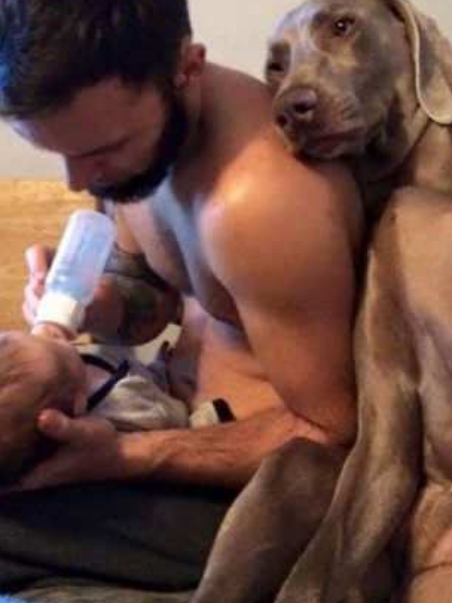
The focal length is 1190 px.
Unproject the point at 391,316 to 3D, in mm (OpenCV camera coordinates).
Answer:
(208, 19, 1487)

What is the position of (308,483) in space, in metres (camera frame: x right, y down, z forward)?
(0.10, 0.22, 1.46)

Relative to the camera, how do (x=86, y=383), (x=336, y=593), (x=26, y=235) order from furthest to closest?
(x=26, y=235) → (x=86, y=383) → (x=336, y=593)

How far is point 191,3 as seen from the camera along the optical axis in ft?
8.01

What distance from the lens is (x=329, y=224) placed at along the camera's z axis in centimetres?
145

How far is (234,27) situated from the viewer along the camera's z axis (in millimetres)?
2438

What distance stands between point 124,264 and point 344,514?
68 centimetres

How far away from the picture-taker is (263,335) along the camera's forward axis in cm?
149

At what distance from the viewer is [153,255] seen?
1.81 metres

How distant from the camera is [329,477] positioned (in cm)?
149

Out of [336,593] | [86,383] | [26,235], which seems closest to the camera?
[336,593]

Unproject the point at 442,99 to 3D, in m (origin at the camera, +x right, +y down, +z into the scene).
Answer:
(0.28, -0.26, 1.52)

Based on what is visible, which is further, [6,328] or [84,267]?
[6,328]

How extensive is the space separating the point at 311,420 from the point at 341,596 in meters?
0.26

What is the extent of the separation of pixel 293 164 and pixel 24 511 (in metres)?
0.54

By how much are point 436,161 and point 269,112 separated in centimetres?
23

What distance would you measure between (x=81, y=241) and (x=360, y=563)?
1.98 feet

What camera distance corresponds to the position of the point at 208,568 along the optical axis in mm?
1344

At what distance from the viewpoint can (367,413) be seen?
1.49 metres

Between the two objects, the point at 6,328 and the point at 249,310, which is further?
the point at 6,328

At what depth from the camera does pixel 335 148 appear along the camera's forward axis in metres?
1.46

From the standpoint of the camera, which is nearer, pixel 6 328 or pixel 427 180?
pixel 427 180

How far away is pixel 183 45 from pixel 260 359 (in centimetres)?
42
